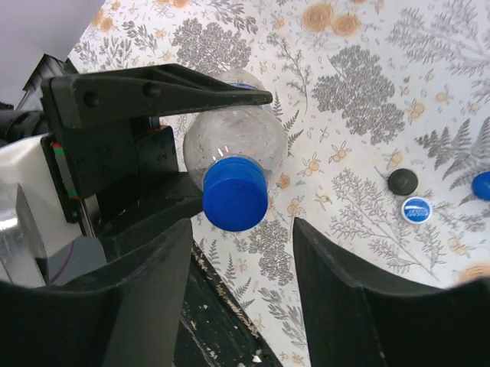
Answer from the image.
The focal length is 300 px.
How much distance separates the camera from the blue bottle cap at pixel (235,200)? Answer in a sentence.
Its depth is about 13.0 cm.

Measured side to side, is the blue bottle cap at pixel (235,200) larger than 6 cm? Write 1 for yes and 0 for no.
0

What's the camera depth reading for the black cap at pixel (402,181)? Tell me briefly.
32.6 cm.

